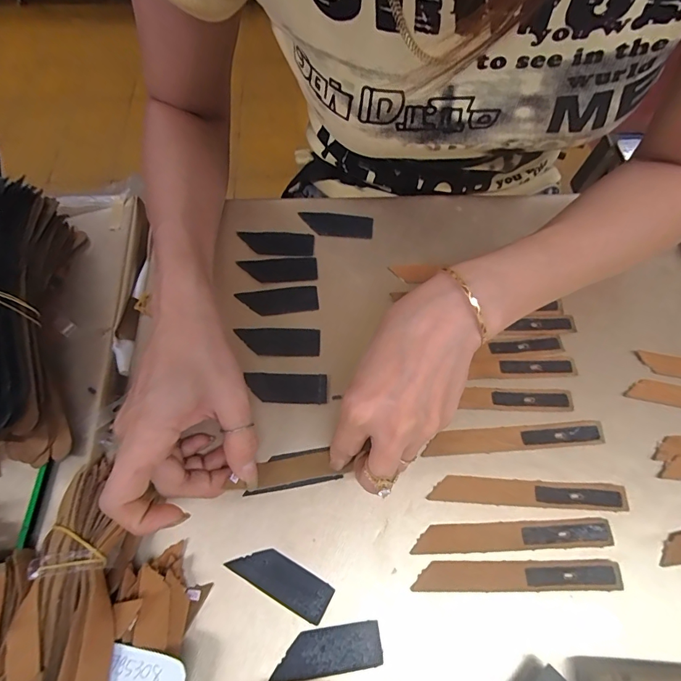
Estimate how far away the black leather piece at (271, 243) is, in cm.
36.0
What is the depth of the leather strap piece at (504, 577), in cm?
25.8
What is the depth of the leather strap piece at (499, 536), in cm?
26.7
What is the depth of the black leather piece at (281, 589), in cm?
25.6
